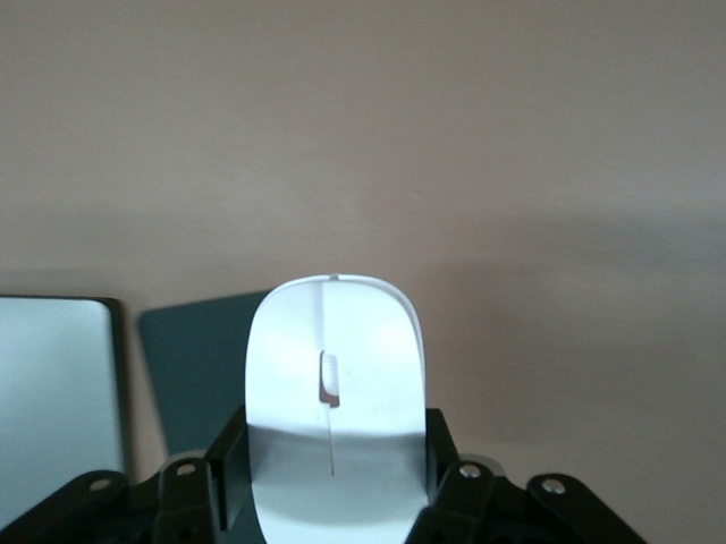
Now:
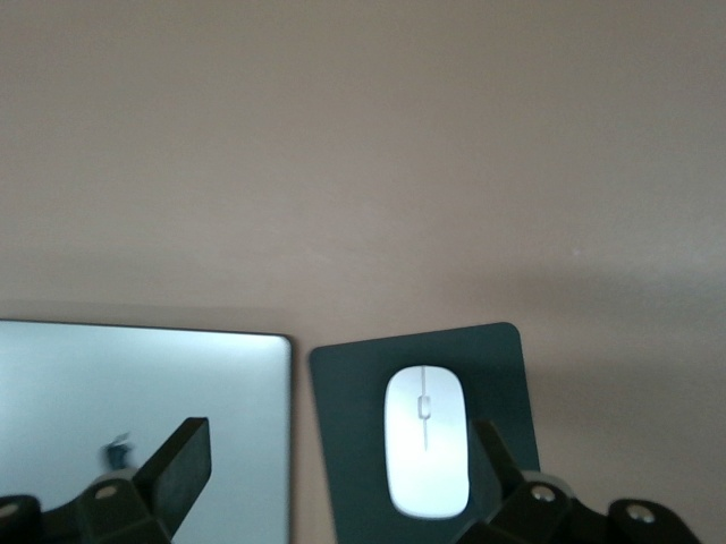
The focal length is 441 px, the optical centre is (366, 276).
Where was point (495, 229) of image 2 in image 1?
[325, 172]
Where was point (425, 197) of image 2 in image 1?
[249, 138]
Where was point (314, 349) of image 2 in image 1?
[143, 313]
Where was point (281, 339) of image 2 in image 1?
[99, 304]
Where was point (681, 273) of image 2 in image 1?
[528, 217]
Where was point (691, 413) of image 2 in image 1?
[537, 370]
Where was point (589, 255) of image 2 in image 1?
[429, 199]
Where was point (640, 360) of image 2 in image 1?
[485, 316]
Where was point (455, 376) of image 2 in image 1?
hidden
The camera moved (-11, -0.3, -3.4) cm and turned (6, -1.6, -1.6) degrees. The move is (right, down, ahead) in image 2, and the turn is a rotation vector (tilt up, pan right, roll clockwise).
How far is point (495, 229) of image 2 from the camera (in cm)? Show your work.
Same point in image 1: (325, 172)
Lens distortion: small
With the camera's turn undone = (325, 172) rotated by (-6, 1.6, 1.6) degrees = (340, 219)
Parallax in x = 340 − 495 = -155 px
Pixels from centre = 340 − 366 = -26 px
Depth = (focal length × move right − pixels from centre × move ahead) / parallax = (441 × (-11) − (-26) × (-3.4)) / (-155) = (-4851 − 88.4) / (-155) = -4939.4 / (-155) = 31.9 cm
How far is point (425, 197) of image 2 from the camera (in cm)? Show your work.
Same point in image 1: (249, 138)
Lens distortion: small
With the camera's turn undone = (249, 138) rotated by (-6, 1.6, 1.6) degrees = (268, 185)
Parallax in x = 268 − 425 = -157 px
Pixels from centre = 268 − 366 = -98 px
Depth = (focal length × move right − pixels from centre × move ahead) / parallax = (441 × (-11) − (-98) × (-3.4)) / (-157) = (-4851 − 333.2) / (-157) = -5184.2 / (-157) = 33.0 cm
